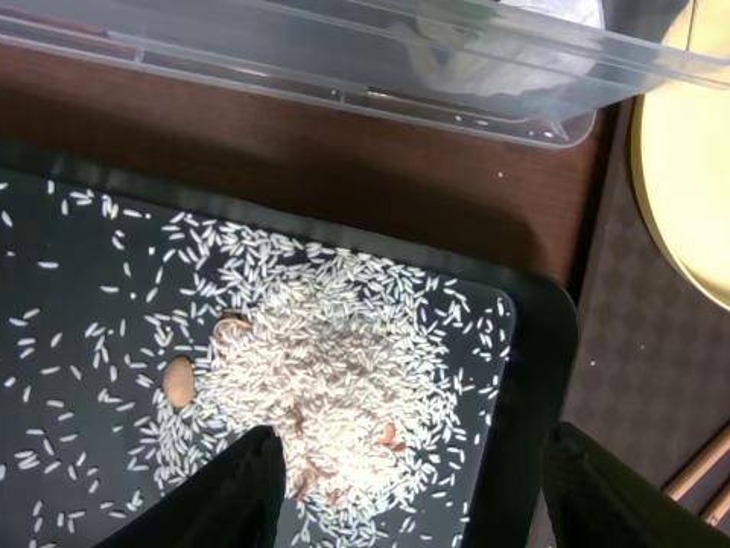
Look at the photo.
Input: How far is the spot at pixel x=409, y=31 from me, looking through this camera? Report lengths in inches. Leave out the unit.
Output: 5.8
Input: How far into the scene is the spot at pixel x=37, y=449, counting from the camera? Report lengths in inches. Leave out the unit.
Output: 8.3
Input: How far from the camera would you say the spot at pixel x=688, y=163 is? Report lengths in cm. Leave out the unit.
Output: 24.2
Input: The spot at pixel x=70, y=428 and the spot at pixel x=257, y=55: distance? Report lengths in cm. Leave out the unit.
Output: 17.0
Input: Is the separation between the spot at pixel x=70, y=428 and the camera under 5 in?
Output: no
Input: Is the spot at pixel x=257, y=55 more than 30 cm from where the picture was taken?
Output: no
